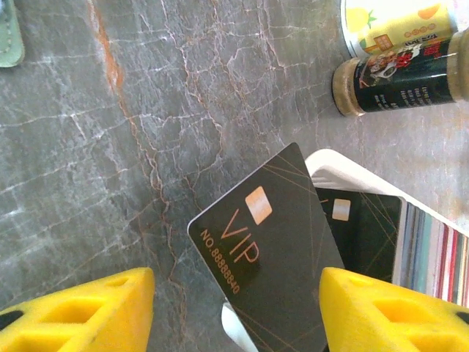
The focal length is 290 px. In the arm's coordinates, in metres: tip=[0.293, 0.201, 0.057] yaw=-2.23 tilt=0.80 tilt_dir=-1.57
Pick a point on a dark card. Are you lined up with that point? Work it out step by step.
Dark card: at (267, 250)
Where the gripper would land, going straight down: (237, 281)
Error right in the image ≈ 0.012 m
Error up in the image ≈ 0.008 m
Image right, in the arm's axes = (cos(yaw), sin(yaw)) = (cos(-2.23), sin(-2.23)) = (-0.612, -0.790)
Image up, in the arm's axes = (-sin(yaw), cos(yaw)) = (0.790, -0.612)
Move = error right × image right + error up × image up = 0.012 × (-0.612, -0.790) + 0.008 × (0.790, -0.612) = (-0.001, -0.014) m
Target = tip + move = (0.293, 0.201) + (-0.001, -0.014) = (0.292, 0.187) m
Distance to move = √((-0.001)² + (-0.014)²) = 0.014 m
Lined up (within 0.02 m)? 0.014 < 0.02, so yes
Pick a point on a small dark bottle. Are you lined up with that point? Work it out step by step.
Small dark bottle: at (399, 77)
Where the gripper would land, going straight down: (237, 281)
Error right in the image ≈ 0.114 m
Error up in the image ≈ 0.090 m
Image right, in the arm's axes = (cos(yaw), sin(yaw)) = (cos(-2.23), sin(-2.23)) = (-0.612, -0.790)
Image up, in the arm's axes = (-sin(yaw), cos(yaw)) = (0.790, -0.612)
Move = error right × image right + error up × image up = 0.114 × (-0.612, -0.790) + 0.090 × (0.790, -0.612) = (0.001, -0.145) m
Target = tip + move = (0.293, 0.201) + (0.001, -0.145) = (0.294, 0.056) m
Distance to move = √(0.001² + (-0.145)²) = 0.145 m
Lined up (within 0.02 m)? 0.145 ≥ 0.02, so no
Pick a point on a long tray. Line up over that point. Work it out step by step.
Long tray: at (333, 167)
Where the gripper would land, going straight down: (237, 281)
Error right in the image ≈ 0.054 m
Error up in the image ≈ 0.038 m
Image right, in the arm's axes = (cos(yaw), sin(yaw)) = (cos(-2.23), sin(-2.23)) = (-0.612, -0.790)
Image up, in the arm's axes = (-sin(yaw), cos(yaw)) = (0.790, -0.612)
Move = error right × image right + error up × image up = 0.054 × (-0.612, -0.790) + 0.038 × (0.790, -0.612) = (-0.003, -0.066) m
Target = tip + move = (0.293, 0.201) + (-0.003, -0.066) = (0.290, 0.135) m
Distance to move = √((-0.003)² + (-0.066)²) = 0.066 m
Lined up before moving (within 0.02 m)? 0.066 ≥ 0.02, so no
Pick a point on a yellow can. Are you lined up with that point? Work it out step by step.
Yellow can: at (396, 18)
Where the gripper would land, going straight down: (237, 281)
Error right in the image ≈ 0.129 m
Error up in the image ≈ 0.132 m
Image right, in the arm's axes = (cos(yaw), sin(yaw)) = (cos(-2.23), sin(-2.23)) = (-0.612, -0.790)
Image up, in the arm's axes = (-sin(yaw), cos(yaw)) = (0.790, -0.612)
Move = error right × image right + error up × image up = 0.129 × (-0.612, -0.790) + 0.132 × (0.790, -0.612) = (0.025, -0.183) m
Target = tip + move = (0.293, 0.201) + (0.025, -0.183) = (0.318, 0.018) m
Distance to move = √(0.025² + (-0.183)²) = 0.185 m
Lined up (within 0.02 m)? 0.185 ≥ 0.02, so no
